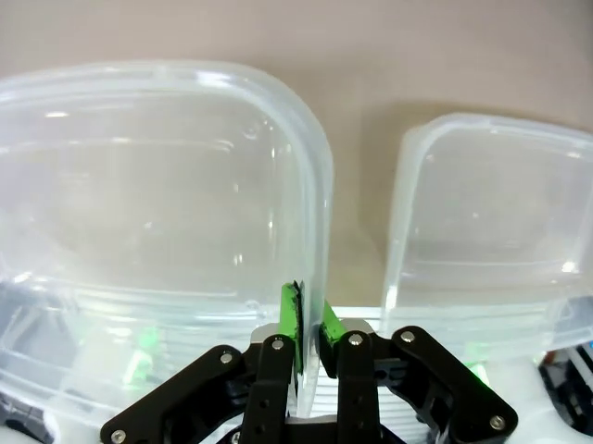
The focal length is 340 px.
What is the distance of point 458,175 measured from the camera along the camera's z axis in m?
0.296

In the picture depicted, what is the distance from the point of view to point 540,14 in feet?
0.714

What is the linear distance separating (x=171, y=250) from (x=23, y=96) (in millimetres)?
250

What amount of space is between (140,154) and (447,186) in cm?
29.1

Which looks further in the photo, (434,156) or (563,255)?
(563,255)

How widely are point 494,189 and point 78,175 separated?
0.422 metres

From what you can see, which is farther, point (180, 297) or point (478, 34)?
point (180, 297)

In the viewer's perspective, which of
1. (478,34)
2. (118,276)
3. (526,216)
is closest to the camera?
(478,34)

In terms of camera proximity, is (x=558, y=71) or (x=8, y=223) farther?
(x=8, y=223)

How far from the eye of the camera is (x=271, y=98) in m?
0.267

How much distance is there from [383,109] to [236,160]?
0.443 ft

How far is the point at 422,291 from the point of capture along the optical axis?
1.153 ft

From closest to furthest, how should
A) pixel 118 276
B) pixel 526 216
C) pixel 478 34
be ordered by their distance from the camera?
pixel 478 34 < pixel 526 216 < pixel 118 276

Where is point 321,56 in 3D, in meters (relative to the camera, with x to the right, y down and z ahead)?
(0.020, -0.145, 0.259)

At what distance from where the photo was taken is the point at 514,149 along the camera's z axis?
0.918 ft

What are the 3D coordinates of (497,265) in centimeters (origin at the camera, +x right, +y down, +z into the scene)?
(22.7, 4.3, 33.4)

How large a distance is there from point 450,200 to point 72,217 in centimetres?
39.8

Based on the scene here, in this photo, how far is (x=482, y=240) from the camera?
0.322 meters

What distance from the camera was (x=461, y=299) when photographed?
354mm

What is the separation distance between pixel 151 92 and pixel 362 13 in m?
0.195

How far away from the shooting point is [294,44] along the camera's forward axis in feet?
0.839

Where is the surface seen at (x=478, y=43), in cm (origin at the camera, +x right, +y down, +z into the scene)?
(16.5, -16.8, 24.2)

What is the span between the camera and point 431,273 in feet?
1.120
